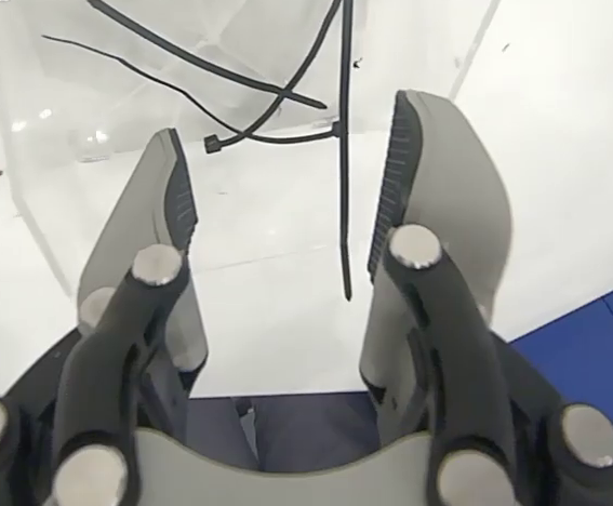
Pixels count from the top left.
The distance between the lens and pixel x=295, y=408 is 0.898 m.
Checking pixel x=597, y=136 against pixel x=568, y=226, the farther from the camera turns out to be pixel x=568, y=226.
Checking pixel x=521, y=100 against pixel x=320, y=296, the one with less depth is pixel x=521, y=100.
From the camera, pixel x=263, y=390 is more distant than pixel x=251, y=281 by 0.190 m.
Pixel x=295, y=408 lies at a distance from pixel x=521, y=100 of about 0.777 m.
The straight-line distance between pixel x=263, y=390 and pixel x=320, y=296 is 0.175 m.
